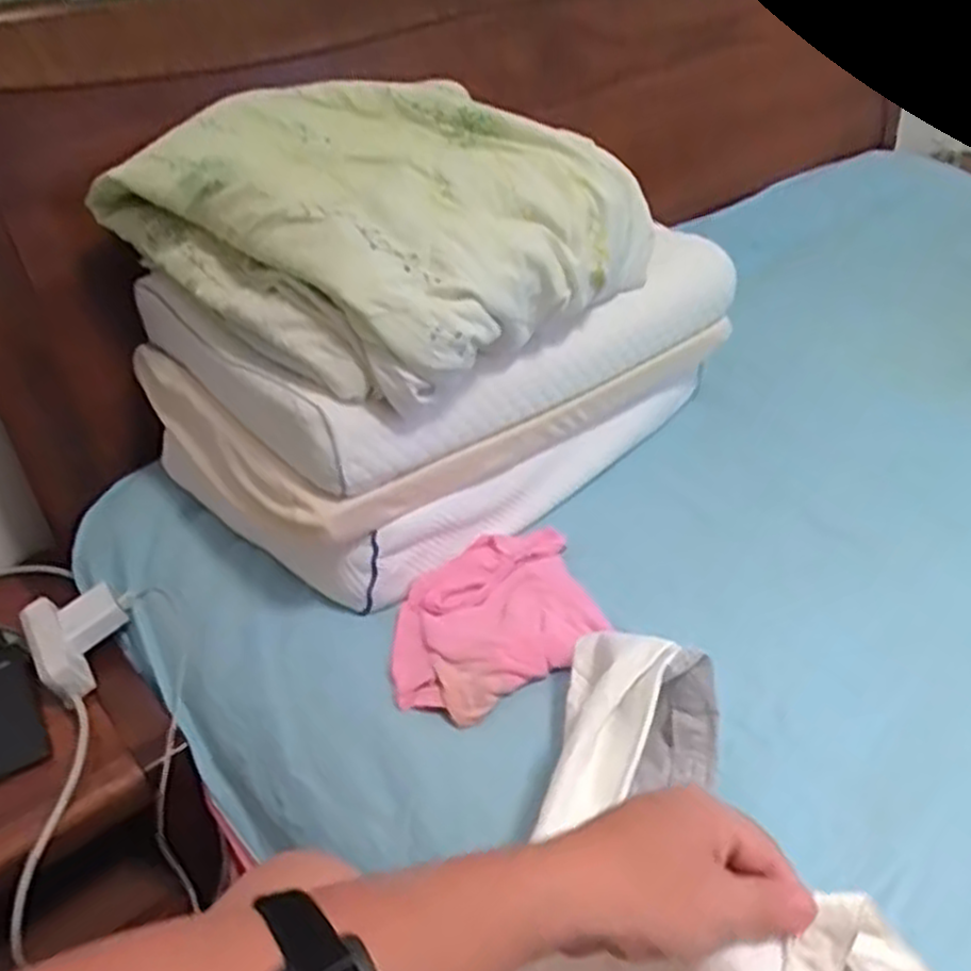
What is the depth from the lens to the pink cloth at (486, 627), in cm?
75.9
